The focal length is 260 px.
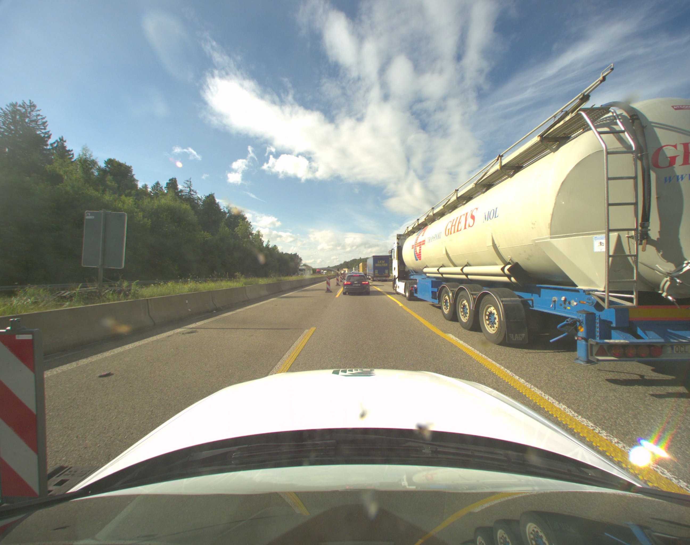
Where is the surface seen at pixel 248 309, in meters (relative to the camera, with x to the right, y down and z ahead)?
(-4.26, 1.62, 10.85)

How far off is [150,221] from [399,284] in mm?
38839

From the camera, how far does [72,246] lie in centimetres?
2553

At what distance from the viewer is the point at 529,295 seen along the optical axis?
5.08 m

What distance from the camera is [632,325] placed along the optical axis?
3245mm

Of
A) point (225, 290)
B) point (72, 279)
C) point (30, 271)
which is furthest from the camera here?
point (72, 279)

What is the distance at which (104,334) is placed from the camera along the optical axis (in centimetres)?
623

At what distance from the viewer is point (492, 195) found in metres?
5.43

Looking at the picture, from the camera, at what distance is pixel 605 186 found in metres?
3.19

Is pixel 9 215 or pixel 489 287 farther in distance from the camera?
pixel 9 215

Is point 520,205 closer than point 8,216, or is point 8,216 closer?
point 520,205

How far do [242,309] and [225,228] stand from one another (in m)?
54.1

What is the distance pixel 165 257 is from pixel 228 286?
3443 centimetres

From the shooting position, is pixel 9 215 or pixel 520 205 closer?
pixel 520 205

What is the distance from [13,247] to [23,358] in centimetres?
2598

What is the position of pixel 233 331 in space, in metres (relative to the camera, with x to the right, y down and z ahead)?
(-3.08, 1.60, 6.85)

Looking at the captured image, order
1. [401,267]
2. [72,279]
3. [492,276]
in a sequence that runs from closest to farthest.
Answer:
1. [492,276]
2. [401,267]
3. [72,279]

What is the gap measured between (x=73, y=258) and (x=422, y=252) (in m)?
33.6

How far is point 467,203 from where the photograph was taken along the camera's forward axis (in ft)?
22.8

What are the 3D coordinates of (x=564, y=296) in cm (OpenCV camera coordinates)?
(355, 42, 428)

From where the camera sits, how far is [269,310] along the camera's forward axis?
10680mm

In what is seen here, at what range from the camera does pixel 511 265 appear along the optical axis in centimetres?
488

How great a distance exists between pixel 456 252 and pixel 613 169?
13.8ft
